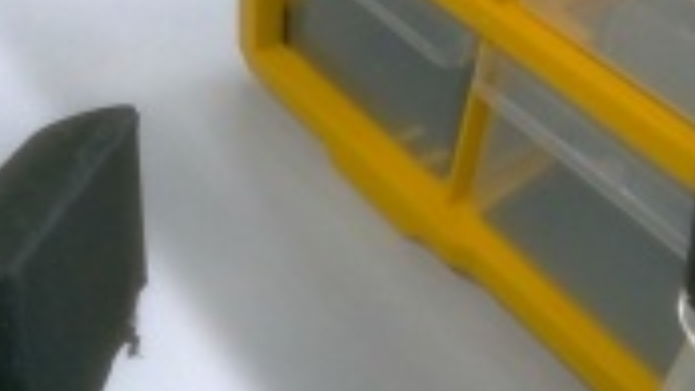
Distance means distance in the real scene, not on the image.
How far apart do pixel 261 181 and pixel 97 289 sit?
28.9cm

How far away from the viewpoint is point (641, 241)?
0.277 m

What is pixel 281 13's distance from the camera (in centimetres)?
38.9

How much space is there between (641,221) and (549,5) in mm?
69

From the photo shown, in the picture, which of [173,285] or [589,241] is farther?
[173,285]

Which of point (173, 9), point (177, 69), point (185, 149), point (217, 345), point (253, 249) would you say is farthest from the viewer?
point (173, 9)

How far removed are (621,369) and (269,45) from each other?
0.674 ft

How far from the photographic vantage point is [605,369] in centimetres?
29.8

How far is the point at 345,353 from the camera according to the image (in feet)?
1.050

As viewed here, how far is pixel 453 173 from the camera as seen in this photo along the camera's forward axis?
331mm

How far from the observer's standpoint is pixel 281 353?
31.8 cm

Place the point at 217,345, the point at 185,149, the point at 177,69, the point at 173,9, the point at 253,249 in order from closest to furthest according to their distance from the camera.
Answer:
the point at 217,345
the point at 253,249
the point at 185,149
the point at 177,69
the point at 173,9

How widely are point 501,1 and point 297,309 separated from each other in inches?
5.41

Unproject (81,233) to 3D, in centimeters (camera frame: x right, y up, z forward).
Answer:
(-2.5, -0.3, 8.1)

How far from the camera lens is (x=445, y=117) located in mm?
330

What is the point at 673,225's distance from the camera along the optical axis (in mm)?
244

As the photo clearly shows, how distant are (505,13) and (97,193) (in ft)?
0.681

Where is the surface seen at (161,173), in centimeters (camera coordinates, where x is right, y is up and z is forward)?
(-7.9, 1.0, 37.1)

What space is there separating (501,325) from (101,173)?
0.874 ft

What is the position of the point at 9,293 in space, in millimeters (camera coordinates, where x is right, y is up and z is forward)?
(-26, -7, 67)

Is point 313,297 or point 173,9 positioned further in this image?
point 173,9

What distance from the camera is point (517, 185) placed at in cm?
31.3

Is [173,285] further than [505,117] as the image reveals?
Yes
